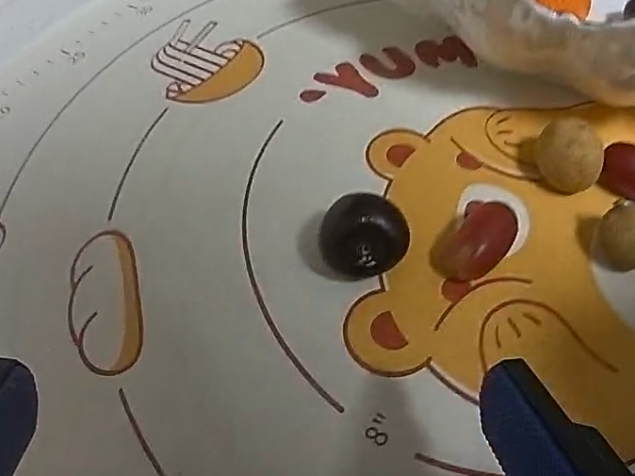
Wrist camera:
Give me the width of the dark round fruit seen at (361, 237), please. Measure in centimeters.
2.8 centimeters
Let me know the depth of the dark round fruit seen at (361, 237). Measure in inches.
6.6 inches
